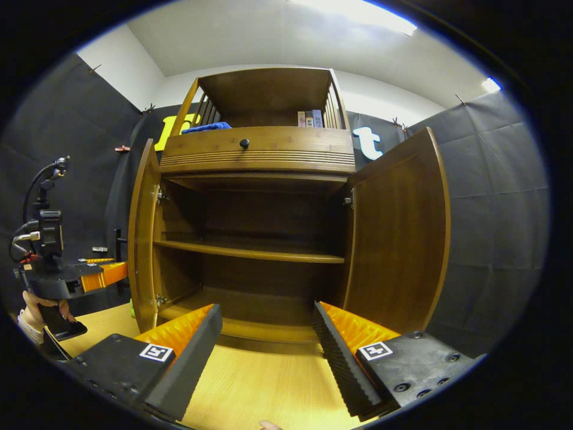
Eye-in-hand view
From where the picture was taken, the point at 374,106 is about 121.3 cm away.
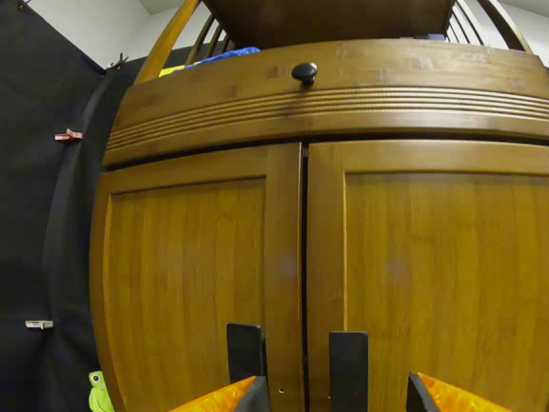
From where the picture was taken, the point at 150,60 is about 46.8 cm away.
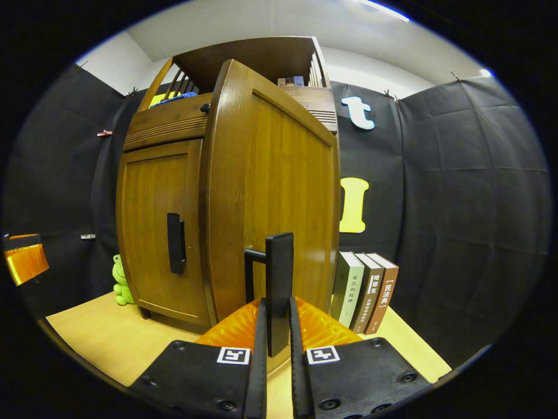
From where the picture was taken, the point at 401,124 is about 90.8 cm away.
